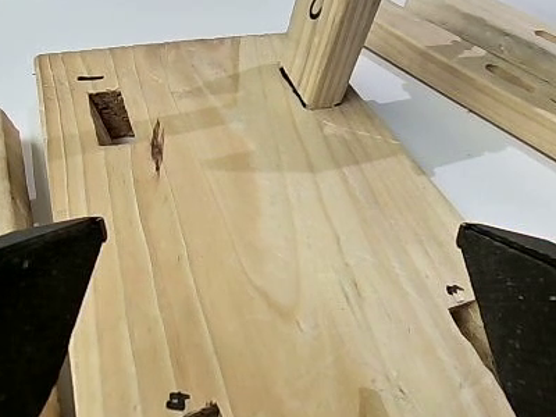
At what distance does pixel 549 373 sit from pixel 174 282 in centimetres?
9.8

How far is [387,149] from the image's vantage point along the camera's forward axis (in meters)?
0.178

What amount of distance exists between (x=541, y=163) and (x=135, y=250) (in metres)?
0.202

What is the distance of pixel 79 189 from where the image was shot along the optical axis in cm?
14.8

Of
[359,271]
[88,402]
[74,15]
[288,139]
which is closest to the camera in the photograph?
[88,402]

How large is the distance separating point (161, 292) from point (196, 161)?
0.054 meters

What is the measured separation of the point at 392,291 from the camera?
0.136m

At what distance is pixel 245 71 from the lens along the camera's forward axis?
19.9 centimetres

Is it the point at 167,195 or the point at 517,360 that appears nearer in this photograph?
the point at 517,360

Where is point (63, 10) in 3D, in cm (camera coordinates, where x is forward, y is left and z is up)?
(25.5, 12.9, 11.9)

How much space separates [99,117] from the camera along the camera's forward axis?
0.580ft

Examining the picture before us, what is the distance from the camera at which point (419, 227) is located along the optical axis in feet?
0.505

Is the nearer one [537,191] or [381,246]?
[381,246]

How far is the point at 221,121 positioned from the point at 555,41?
228 millimetres

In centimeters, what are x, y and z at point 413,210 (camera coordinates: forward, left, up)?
(15.8, -5.2, -0.1)

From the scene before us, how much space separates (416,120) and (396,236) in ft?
0.342

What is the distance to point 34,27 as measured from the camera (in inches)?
9.50

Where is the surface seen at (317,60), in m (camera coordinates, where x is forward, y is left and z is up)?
(0.184, -0.018, 0.066)

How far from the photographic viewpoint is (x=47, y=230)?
8.3 centimetres

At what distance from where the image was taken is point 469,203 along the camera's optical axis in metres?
0.192

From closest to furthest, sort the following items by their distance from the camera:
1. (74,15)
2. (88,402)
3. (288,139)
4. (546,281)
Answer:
(546,281) < (88,402) < (288,139) < (74,15)

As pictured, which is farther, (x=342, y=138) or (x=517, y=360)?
(x=342, y=138)
